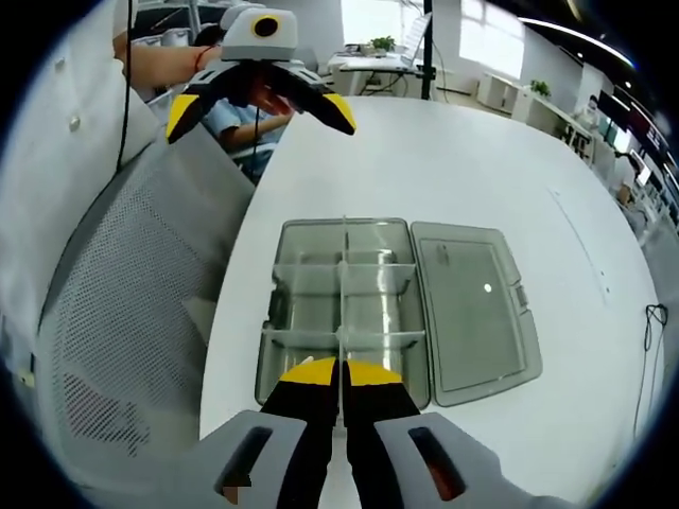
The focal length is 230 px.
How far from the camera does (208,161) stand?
250mm

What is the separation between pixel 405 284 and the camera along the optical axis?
7.49 inches

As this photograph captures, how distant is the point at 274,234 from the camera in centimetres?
26.2

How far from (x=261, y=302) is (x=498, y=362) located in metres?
0.227

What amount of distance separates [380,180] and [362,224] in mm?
139

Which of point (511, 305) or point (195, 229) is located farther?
point (195, 229)

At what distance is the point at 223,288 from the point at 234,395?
0.377 feet

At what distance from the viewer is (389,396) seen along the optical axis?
0.235ft

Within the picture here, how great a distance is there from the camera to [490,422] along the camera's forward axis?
0.126 metres

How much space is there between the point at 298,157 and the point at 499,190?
35.3 centimetres

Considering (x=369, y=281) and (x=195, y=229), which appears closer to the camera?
(x=369, y=281)

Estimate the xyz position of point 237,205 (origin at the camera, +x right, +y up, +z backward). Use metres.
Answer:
(-0.151, 0.079, -0.298)

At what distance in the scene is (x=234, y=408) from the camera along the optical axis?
15.1cm

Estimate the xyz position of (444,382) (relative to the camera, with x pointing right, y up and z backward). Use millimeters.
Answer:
(76, -90, -133)

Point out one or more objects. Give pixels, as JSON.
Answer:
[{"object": "clear box", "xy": [293, 308]}]

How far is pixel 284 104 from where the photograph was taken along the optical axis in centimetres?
21.3

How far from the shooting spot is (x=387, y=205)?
10.99 inches

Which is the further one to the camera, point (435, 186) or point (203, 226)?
point (435, 186)
